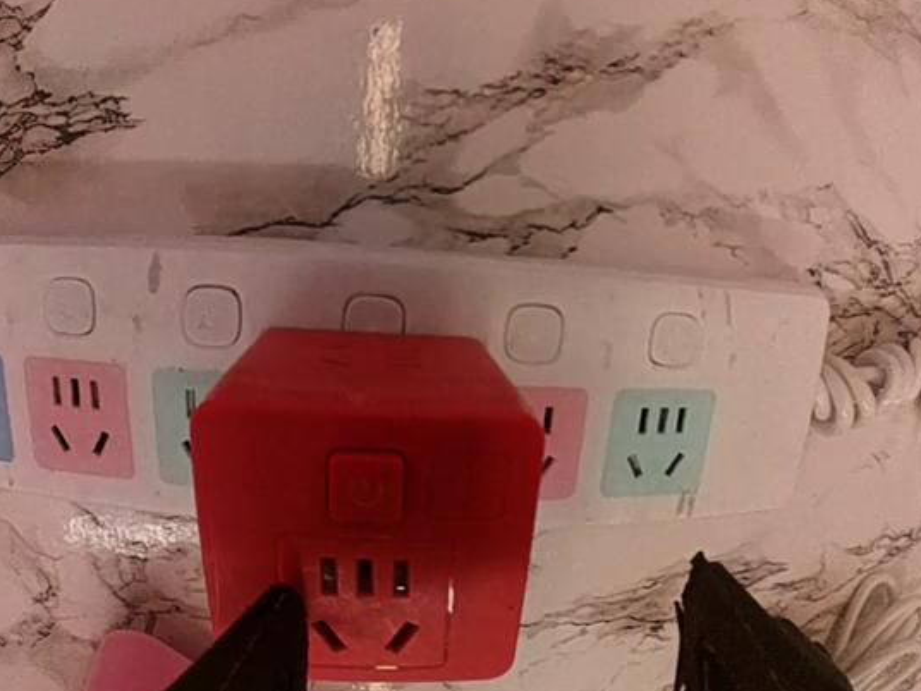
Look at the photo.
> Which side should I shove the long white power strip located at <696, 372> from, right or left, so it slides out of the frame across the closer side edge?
left
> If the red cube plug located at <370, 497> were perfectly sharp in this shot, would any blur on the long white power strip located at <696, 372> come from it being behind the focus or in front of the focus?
behind the focus
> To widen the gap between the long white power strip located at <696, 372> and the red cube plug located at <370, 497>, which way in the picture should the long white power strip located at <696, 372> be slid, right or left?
right
